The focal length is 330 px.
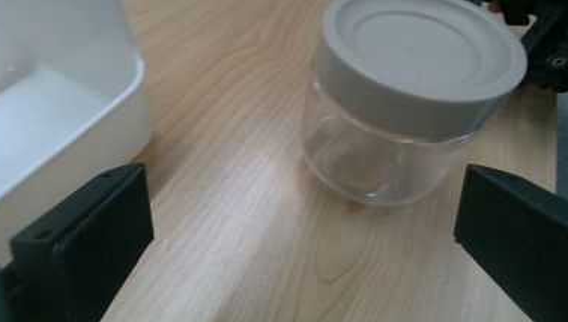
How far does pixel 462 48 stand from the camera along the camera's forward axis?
0.136 metres

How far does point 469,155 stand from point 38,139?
0.873 ft

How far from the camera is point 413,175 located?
14.6 centimetres

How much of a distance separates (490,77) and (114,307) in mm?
181

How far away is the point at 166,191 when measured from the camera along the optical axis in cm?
17.9

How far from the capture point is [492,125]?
0.741 feet

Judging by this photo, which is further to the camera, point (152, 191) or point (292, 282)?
point (152, 191)

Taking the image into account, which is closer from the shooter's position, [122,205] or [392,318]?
[122,205]

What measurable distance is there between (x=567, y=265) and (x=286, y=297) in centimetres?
11.1

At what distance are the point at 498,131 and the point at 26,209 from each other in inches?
10.54

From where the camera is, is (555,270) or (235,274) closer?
(555,270)

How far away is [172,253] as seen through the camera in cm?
15.9

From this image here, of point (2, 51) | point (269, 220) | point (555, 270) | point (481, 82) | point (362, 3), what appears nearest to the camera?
point (555, 270)

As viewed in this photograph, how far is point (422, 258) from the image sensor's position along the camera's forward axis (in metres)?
0.167

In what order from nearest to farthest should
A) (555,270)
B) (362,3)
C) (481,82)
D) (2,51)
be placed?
(555,270)
(481,82)
(362,3)
(2,51)

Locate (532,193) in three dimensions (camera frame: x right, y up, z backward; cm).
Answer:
(5.5, -0.7, -7.4)

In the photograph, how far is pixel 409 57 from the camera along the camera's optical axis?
0.433ft

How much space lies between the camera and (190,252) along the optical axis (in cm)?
16.1

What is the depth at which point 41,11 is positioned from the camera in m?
0.178

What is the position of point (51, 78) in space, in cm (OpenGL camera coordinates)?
(-16.1, 5.7, -21.9)

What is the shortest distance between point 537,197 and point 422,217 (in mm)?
113

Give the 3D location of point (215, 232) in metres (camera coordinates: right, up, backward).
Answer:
(-0.035, -0.037, -0.167)

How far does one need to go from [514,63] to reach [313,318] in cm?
13.1
